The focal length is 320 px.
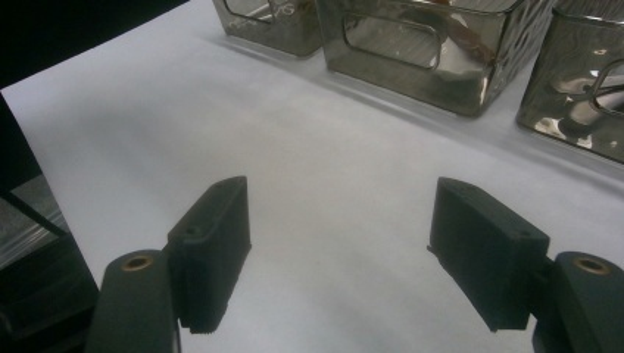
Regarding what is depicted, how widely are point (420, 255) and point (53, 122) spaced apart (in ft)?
1.277

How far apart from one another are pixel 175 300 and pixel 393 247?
0.449ft

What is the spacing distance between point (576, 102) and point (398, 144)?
0.340ft

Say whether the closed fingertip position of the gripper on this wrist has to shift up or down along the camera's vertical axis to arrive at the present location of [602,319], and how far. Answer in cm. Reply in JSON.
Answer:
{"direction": "down", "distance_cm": 1.6}

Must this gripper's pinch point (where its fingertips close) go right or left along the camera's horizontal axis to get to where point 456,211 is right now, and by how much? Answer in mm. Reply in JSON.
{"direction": "right", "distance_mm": 31}

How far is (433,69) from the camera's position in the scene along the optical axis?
0.224m

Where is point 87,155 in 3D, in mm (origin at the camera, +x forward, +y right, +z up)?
(292, -206, 20)

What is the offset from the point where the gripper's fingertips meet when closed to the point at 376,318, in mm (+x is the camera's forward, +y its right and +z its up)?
(45, 23, -64)

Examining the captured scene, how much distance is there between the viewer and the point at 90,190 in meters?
0.260

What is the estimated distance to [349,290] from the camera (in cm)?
16.9

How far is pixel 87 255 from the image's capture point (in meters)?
0.216

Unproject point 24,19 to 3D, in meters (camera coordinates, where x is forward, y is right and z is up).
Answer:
(0.764, -0.688, 0.375)

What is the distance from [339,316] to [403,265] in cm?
4.4

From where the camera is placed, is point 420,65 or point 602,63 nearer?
point 602,63

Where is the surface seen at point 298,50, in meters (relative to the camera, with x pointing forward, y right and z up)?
(0.328, -0.014, 0.129)

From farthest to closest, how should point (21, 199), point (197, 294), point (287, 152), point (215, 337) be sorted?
point (21, 199) > point (287, 152) > point (215, 337) > point (197, 294)

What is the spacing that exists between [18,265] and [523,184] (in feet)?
1.606

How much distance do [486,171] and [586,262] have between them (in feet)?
0.491

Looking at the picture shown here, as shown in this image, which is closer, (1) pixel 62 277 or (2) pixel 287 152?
(2) pixel 287 152

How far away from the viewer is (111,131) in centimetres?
31.1

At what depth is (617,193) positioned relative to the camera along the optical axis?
0.579 ft

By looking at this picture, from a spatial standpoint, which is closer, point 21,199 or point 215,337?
point 215,337

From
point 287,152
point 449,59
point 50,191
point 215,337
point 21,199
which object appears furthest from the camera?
point 21,199

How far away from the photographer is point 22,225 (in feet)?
3.784

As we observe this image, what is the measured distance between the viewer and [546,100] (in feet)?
0.635

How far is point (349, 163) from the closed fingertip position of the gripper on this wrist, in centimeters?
11.7

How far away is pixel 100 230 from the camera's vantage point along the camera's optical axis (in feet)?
0.752
